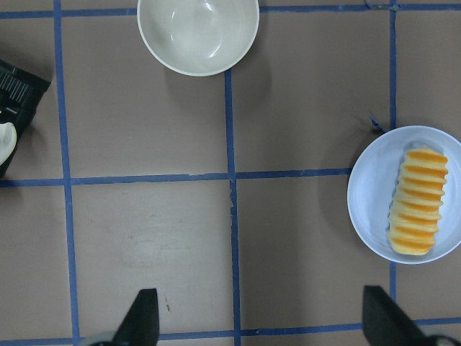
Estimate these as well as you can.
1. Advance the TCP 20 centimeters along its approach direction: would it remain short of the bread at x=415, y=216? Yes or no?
Yes
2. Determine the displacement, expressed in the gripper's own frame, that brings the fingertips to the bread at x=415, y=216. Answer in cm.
Right: 23.6 centimeters, then down: 3.4 centimeters, then forward: 29.8 centimeters
